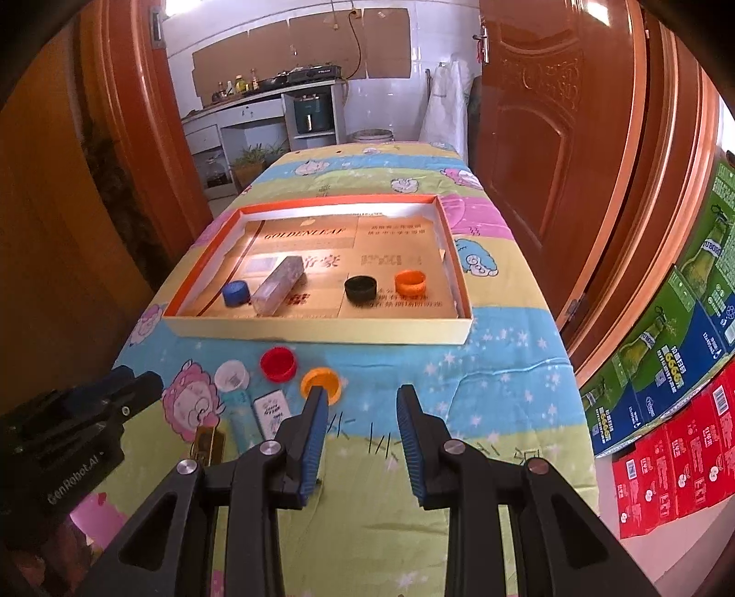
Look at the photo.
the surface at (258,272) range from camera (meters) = 0.314
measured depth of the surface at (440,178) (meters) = 0.480
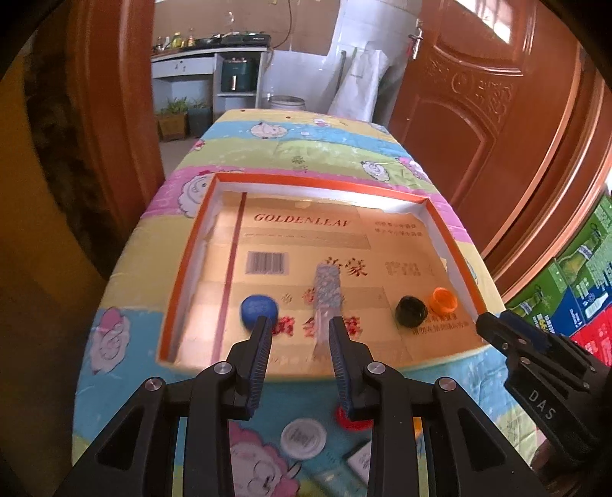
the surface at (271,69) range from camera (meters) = 1.507
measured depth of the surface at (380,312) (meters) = 0.203
